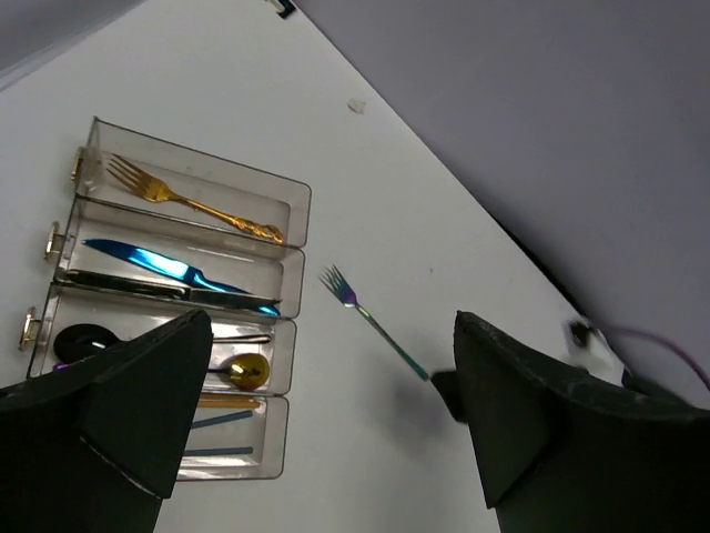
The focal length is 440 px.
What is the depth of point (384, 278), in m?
0.60
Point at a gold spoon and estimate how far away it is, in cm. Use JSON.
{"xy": [246, 370], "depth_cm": 47.5}
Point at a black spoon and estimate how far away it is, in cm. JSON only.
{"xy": [78, 343], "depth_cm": 39.2}
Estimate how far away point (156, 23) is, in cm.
51.4
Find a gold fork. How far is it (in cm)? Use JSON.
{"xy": [190, 202], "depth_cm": 49.0}
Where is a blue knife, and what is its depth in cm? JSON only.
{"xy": [168, 268], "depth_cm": 46.5}
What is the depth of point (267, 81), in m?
0.57
